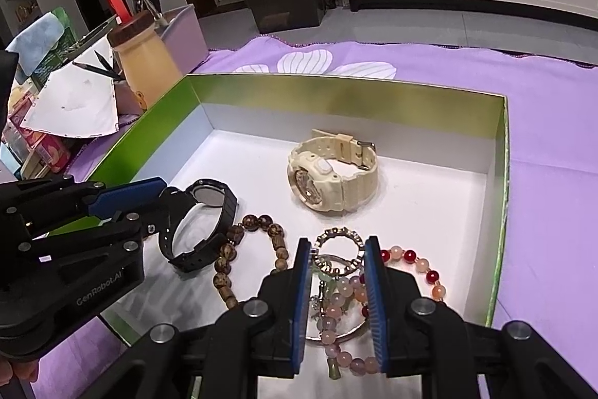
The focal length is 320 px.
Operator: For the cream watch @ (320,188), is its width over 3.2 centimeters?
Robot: yes
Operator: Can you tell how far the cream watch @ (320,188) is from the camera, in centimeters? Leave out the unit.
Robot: 20.1
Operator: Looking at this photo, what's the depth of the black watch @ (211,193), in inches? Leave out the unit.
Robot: 9.1
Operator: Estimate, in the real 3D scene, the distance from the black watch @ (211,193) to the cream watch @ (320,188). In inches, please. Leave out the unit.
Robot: 3.6
